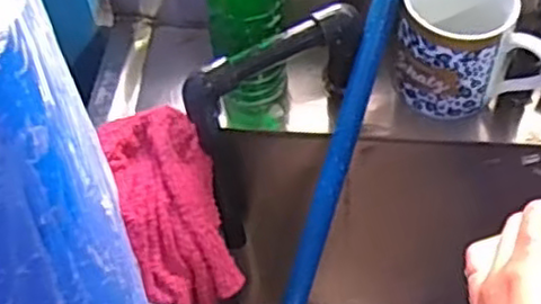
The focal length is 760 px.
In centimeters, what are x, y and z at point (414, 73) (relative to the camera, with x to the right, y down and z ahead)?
(11.7, -6.4, 60.6)

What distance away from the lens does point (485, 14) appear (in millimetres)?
604

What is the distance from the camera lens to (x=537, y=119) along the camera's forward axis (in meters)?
0.66

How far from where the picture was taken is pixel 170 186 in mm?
564

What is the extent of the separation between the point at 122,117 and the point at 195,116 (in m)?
0.10

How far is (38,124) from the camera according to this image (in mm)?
247

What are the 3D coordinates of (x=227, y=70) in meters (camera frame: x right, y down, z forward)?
(-0.031, -0.060, 0.555)

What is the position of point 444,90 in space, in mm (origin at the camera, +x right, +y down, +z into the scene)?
(140, -49, 599)

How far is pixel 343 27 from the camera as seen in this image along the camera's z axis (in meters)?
0.59

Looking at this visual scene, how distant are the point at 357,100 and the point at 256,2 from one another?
114 mm

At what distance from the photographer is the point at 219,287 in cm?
56.4

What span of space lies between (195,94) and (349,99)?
127mm

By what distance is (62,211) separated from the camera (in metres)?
0.27

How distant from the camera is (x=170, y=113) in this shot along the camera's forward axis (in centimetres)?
60.7

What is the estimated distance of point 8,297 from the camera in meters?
0.26
